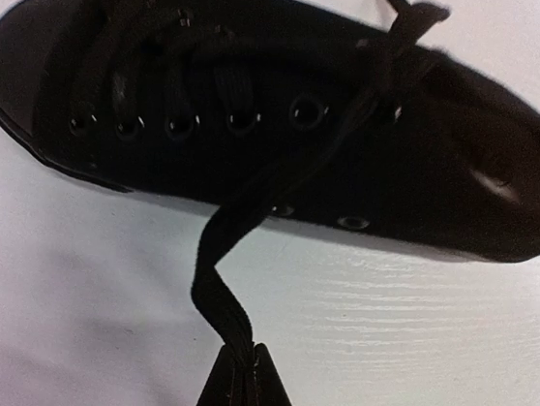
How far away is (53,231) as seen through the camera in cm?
12.6

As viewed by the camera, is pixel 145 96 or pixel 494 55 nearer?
pixel 145 96

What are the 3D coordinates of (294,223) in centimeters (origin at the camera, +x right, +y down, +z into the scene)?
(1.0, 0.8, 12.9)

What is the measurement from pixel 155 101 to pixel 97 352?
0.114m

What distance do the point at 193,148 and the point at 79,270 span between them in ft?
0.288

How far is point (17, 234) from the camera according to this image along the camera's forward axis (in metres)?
0.126

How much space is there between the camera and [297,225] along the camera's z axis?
129 millimetres

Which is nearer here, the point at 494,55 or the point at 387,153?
the point at 387,153

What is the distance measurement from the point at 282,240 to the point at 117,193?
7.1 centimetres

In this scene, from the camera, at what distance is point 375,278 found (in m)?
0.128

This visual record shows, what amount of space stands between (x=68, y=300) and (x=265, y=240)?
94 millimetres

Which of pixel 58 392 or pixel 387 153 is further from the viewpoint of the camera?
pixel 58 392

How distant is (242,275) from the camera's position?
0.418 ft

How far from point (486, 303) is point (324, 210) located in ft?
0.353

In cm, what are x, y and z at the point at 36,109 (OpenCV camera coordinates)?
(-7.4, -2.9, 8.3)

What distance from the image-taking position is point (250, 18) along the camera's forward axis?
8.9 centimetres

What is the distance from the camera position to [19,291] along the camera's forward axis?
0.125m

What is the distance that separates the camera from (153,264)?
0.416ft

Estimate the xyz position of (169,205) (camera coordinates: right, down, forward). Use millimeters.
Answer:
(-40, 1, 128)

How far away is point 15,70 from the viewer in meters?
0.083

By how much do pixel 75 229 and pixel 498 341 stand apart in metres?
0.207
